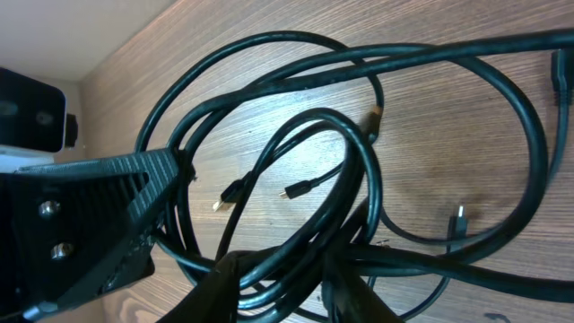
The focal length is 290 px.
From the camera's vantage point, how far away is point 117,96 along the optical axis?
0.670m

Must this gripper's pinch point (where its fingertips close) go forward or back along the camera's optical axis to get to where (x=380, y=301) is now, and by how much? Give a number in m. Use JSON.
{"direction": "back", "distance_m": 0.031}

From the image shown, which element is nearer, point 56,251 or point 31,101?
point 56,251

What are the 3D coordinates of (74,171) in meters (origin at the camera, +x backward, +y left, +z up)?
(-0.130, 0.095, -0.005)

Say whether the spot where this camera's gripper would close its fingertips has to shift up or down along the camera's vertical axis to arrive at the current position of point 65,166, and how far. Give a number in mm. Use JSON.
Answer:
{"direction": "up", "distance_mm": 32}

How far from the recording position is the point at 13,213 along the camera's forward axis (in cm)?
12.4

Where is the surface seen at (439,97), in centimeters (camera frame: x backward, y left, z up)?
(-26.0, -14.0, 5.7)

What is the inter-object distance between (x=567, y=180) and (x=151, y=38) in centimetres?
63.4

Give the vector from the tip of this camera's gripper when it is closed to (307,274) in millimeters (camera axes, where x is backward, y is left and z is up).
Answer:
(-19, -9, -10)

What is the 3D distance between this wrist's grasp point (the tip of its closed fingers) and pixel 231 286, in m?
0.020

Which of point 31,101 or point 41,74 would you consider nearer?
point 31,101

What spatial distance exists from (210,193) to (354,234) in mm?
385

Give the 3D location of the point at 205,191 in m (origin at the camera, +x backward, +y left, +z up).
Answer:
(-0.481, 0.129, -0.051)

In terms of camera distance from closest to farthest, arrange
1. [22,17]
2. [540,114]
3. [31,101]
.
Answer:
[31,101] < [540,114] < [22,17]

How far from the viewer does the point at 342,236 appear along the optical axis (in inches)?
4.63

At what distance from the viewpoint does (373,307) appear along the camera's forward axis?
61 mm

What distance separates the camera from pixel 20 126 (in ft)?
0.519

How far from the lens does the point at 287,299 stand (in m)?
0.112

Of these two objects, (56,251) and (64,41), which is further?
(64,41)

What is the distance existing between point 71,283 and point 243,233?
31.4cm

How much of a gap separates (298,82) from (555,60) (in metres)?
0.210

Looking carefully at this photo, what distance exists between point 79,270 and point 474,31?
31.4 cm

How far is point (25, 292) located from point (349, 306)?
13.3cm

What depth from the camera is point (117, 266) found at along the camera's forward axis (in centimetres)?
13.6

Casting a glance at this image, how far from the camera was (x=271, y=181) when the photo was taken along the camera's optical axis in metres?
0.390

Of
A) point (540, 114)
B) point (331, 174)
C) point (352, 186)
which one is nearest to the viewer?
point (352, 186)

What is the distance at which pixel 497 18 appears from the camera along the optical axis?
231 mm
